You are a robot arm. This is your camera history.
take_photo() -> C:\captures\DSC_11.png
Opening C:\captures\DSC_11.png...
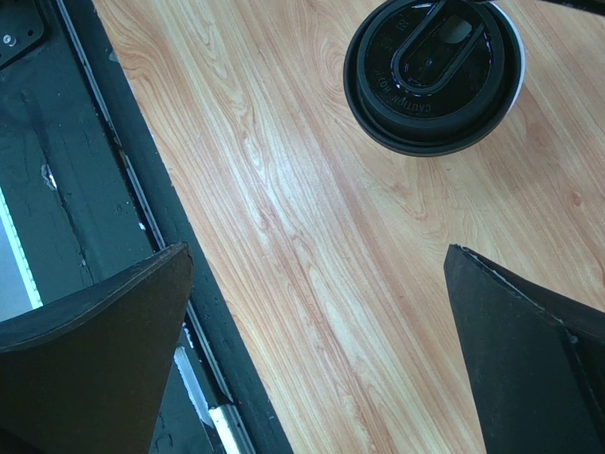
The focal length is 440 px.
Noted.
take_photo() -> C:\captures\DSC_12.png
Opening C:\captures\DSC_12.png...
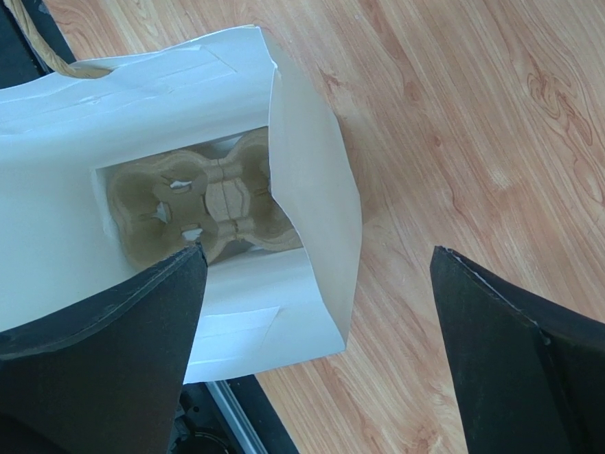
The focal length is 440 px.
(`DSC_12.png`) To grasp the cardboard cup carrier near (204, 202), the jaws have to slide left.
